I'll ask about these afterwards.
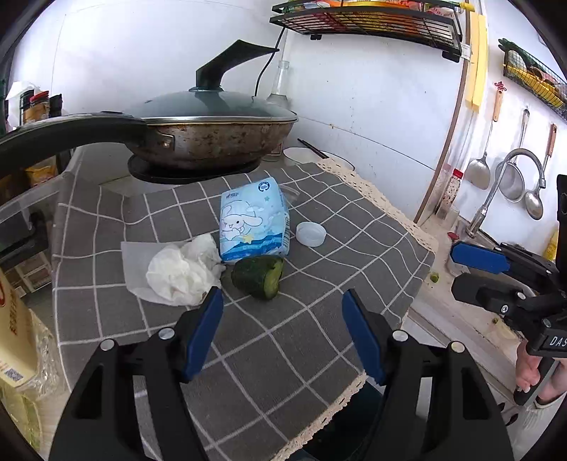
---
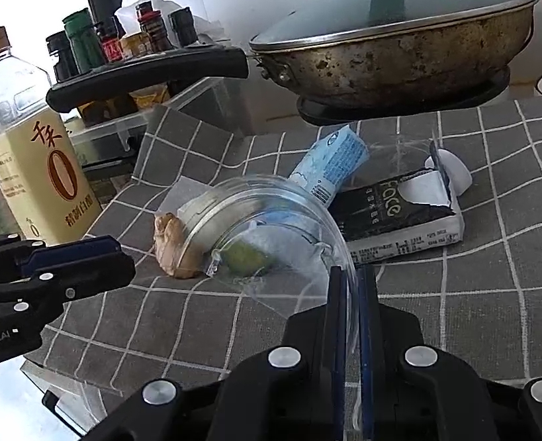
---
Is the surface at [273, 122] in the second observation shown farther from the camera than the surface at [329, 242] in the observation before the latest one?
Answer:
Yes.
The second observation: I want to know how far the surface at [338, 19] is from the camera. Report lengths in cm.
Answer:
About 30.4 centimeters.
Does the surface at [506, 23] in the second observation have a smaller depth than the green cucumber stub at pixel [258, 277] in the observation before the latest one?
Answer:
No.
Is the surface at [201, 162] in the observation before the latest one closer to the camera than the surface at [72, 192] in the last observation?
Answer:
Yes.
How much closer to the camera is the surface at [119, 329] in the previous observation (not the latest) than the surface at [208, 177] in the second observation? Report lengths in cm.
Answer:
26.2 centimeters.
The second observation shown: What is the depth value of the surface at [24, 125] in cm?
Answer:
About 30.4 centimeters.
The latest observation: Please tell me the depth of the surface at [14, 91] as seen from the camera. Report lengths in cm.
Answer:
About 29.5 centimeters.
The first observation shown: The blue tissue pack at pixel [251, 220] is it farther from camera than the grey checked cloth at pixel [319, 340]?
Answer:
Yes.
